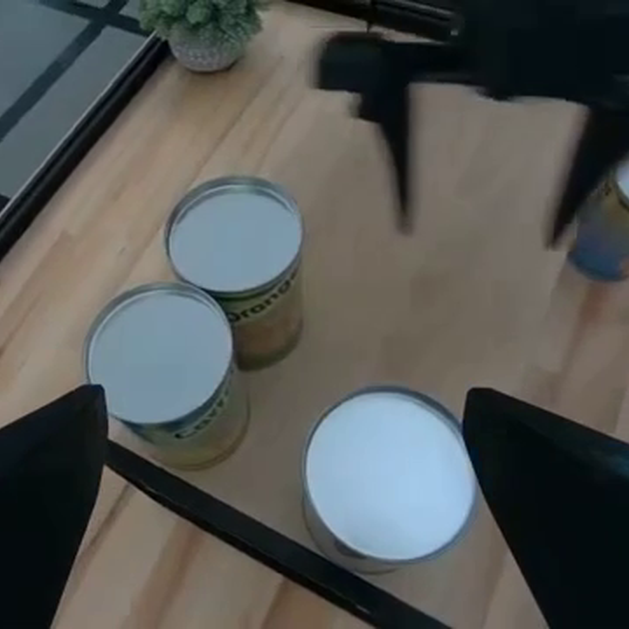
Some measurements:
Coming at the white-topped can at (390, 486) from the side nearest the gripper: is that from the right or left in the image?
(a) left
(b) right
a
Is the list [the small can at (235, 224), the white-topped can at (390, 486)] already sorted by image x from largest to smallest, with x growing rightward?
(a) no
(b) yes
a
